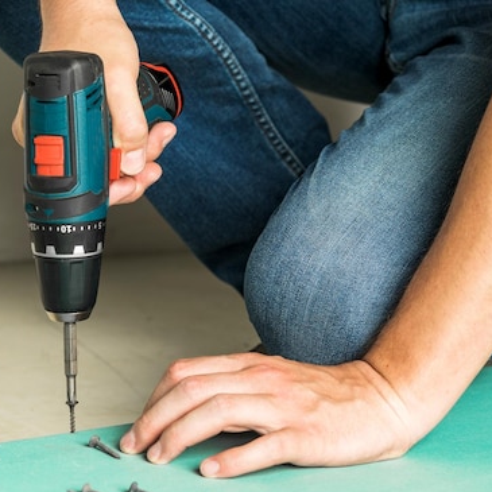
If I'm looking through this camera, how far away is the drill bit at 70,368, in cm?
The z-distance from the camera to the drill bit at 70,368 is 121.6 centimeters.

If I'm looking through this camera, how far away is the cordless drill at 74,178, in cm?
The z-distance from the camera to the cordless drill at 74,178 is 115.0 centimeters.

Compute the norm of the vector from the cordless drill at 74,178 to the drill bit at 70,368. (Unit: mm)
The cordless drill at 74,178 and the drill bit at 70,368 sit about 148 millimeters from each other.

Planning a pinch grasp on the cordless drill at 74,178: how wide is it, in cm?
Edge to edge, the cordless drill at 74,178 spans 6.1 centimeters.

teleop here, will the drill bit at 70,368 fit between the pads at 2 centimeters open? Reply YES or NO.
YES.

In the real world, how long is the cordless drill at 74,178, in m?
The longest side of the cordless drill at 74,178 is approximately 0.255 meters.

